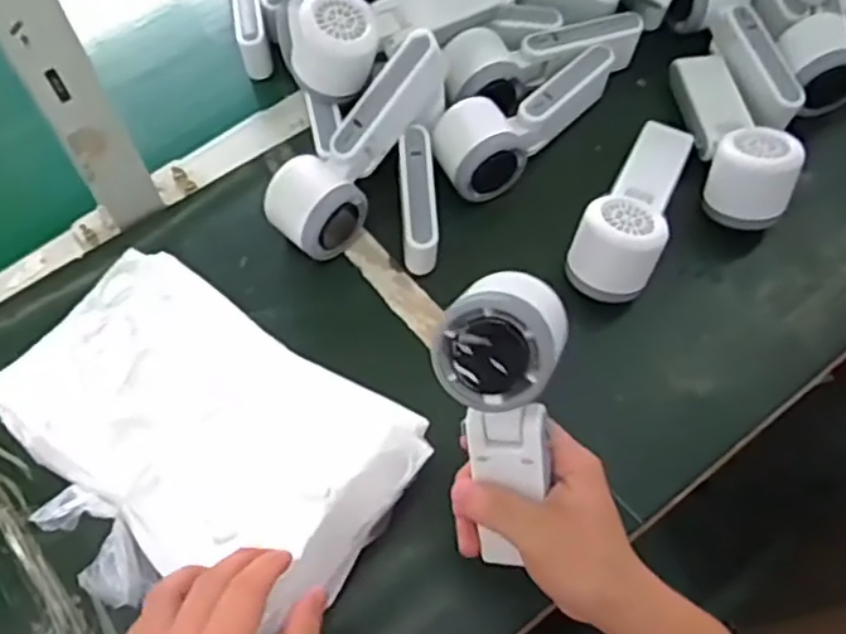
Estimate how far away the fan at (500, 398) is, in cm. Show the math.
Endpoints: (513, 270), (482, 559)
True size ≈ 15.0 cm
Apparent size = √((513 − 482)² + (559 − 270)²) = 291 px
Focal length ≈ 750 px
Depth = focal length × true size ÷ apparent size = 750 × 15.0 ÷ 291 = 38.7 cm
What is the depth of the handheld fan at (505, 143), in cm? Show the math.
Endpoints: (460, 196), (608, 47)
True size ≈ 16.3 cm
Apparent size = √((608 − 460)² + (196 − 47)²) = 210 px
Depth = focal length × true size ÷ apparent size = 750 × 16.3 ÷ 210 = 58.2 cm
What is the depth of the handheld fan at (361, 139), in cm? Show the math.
Endpoints: (437, 42), (287, 237)
True size ≈ 17.9 cm
Apparent size = √((437 − 287)² + (237 − 42)²) = 246 px
Depth = focal length × true size ÷ apparent size = 750 × 17.9 ÷ 246 = 54.6 cm
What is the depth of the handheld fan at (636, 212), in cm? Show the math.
Endpoints: (675, 128), (589, 298)
True size ≈ 13.9 cm
Apparent size = √((675 − 589)² + (298 − 128)²) = 191 px
Depth = focal length × true size ÷ apparent size = 750 × 13.9 ÷ 191 = 54.6 cm
